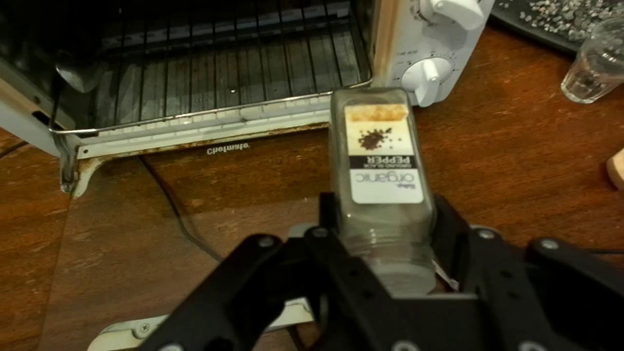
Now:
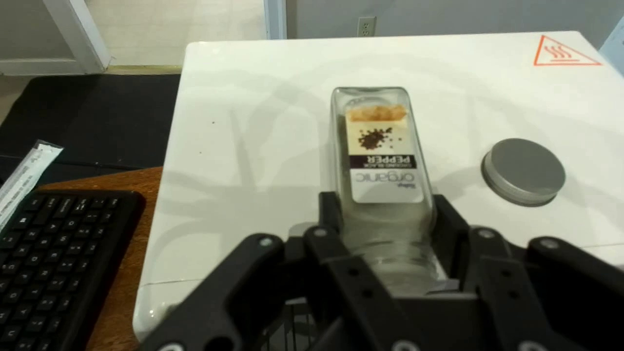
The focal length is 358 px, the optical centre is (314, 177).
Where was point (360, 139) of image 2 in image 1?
moved
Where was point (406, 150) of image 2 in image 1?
moved
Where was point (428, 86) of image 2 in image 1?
out of view
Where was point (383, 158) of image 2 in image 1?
moved
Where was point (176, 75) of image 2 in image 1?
out of view
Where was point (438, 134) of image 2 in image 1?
out of view
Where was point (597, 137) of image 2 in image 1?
out of view
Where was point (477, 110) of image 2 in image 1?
out of view
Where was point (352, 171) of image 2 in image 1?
moved
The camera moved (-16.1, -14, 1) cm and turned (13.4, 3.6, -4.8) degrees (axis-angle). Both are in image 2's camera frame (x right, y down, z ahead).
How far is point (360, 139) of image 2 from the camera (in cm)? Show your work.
Same point in image 1: it moved, so can't triangulate
Depth by eye: about 18.0 cm
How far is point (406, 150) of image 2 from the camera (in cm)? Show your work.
Same point in image 1: it moved, so can't triangulate
Depth by eye: about 17.6 cm
